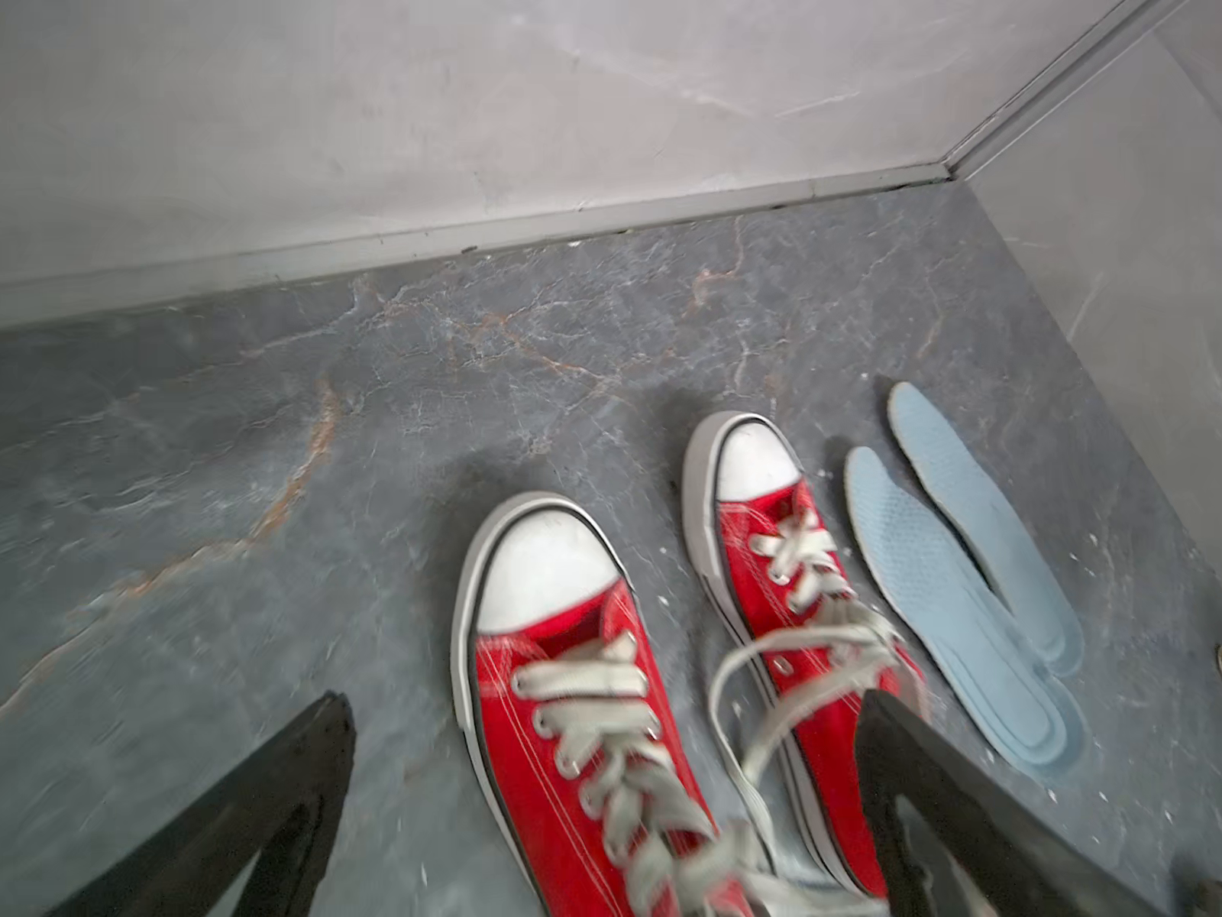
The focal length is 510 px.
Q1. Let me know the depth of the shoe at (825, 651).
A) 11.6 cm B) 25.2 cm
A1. B)

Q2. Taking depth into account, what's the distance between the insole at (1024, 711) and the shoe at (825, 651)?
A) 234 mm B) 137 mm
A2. A)

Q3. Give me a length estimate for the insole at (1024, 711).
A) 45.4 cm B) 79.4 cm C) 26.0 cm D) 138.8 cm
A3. C)

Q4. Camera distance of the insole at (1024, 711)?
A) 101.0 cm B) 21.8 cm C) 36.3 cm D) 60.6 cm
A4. C)

